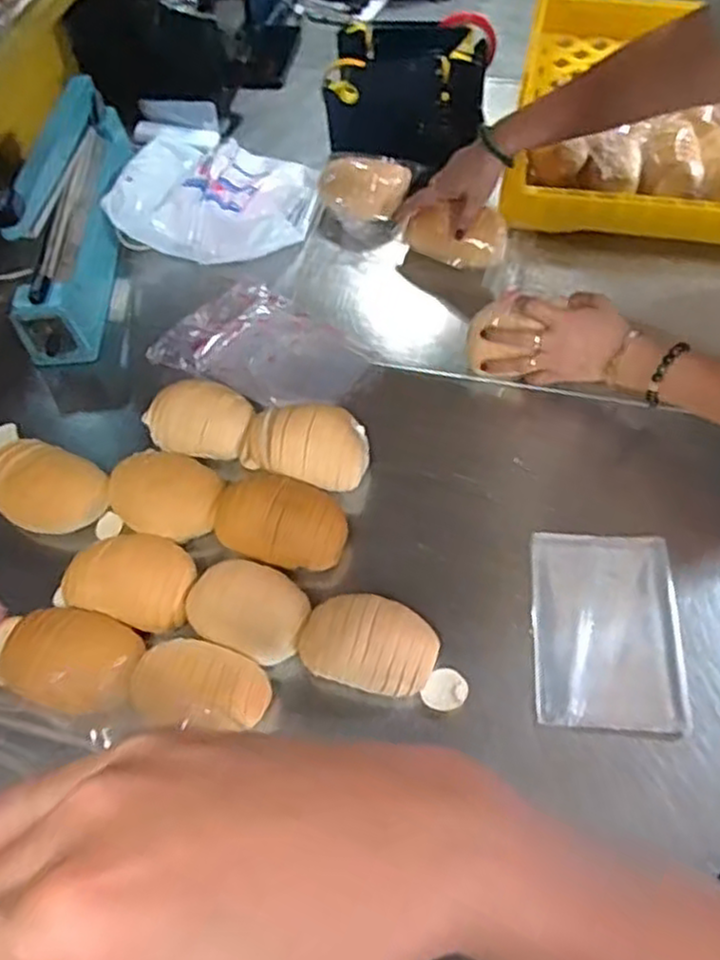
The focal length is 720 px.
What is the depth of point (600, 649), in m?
0.670
